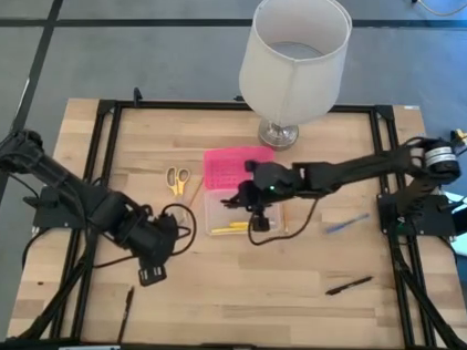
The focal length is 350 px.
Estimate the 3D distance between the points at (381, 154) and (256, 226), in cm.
32.8
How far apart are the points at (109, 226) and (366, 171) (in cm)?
50.8
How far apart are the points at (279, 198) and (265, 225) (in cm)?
7.8
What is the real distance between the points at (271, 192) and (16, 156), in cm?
52.9
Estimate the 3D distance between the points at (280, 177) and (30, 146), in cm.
48.9
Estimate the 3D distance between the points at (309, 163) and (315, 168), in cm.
2.4
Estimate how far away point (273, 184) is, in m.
0.762
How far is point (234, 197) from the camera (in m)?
0.933
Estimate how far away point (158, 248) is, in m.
0.643
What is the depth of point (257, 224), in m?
0.850
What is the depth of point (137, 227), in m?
0.655
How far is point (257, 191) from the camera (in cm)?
83.6
